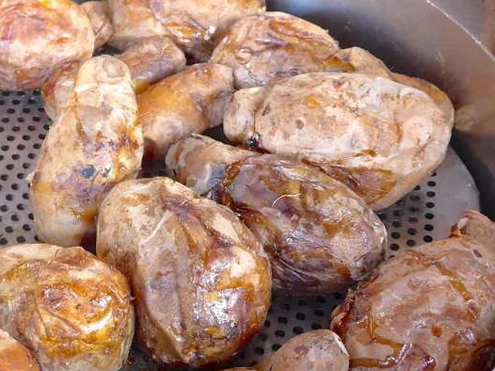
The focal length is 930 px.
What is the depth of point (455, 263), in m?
0.529
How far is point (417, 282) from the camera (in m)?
0.524
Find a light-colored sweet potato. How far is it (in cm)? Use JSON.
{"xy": [52, 308], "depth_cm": 50.2}
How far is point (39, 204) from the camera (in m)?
0.576
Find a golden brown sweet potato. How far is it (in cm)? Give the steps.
Pixel: (346, 129)
Edge pixels: (228, 106), (444, 150)
Apparent size = √((444 − 228)² + (150 − 106)²) = 220 px
Actual size ≈ 14.1 cm
Depth = focal length × actual size ÷ apparent size = 930 × 14.1 ÷ 220 = 59.6 cm
